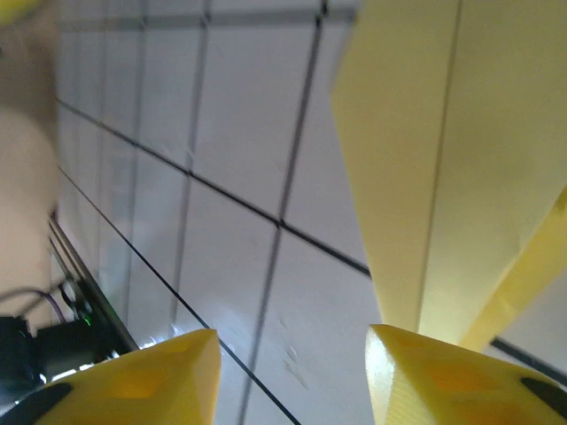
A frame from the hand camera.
The paper @ (x=443, y=159) closer than 6 centimetres to the fingertips? Yes or no? No.
